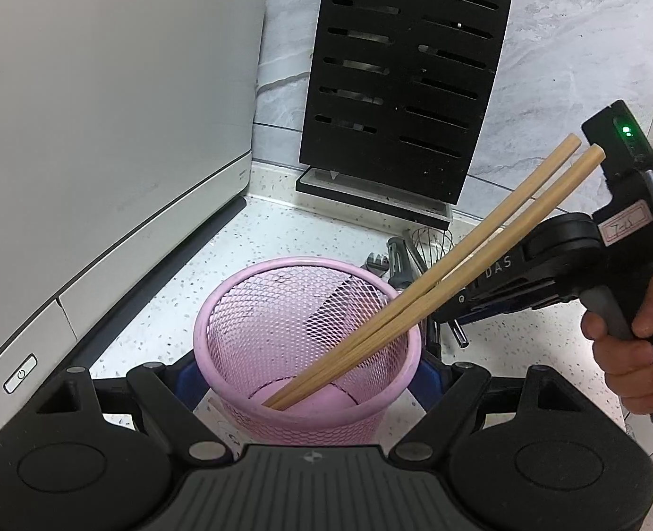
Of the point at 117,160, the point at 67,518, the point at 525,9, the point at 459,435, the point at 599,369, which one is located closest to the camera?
the point at 67,518

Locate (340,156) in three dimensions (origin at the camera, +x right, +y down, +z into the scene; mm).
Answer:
(14, -104, 325)

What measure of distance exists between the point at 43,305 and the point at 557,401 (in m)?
0.24

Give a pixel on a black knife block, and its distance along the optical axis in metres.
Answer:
(405, 86), 0.271 metres

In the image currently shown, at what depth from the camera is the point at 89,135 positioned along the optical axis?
15.3 centimetres

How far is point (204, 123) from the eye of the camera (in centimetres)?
26.9

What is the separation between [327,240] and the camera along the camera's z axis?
1.203 feet

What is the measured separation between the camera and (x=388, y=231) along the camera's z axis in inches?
15.67

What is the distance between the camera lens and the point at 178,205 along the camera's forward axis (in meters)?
0.27

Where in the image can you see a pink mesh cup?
[292, 327]

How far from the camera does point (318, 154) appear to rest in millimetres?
329

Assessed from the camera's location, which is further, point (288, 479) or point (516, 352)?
point (516, 352)

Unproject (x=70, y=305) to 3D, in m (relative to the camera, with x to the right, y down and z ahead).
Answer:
(-0.158, 0.025, 0.174)

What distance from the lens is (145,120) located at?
7.70 inches

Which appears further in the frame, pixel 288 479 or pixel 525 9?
pixel 525 9

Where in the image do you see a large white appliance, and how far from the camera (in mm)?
(74,138), 143 mm

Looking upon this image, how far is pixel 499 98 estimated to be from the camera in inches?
11.57

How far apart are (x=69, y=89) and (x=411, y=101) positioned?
0.852 ft

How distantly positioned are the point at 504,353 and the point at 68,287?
331 mm

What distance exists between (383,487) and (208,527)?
30mm
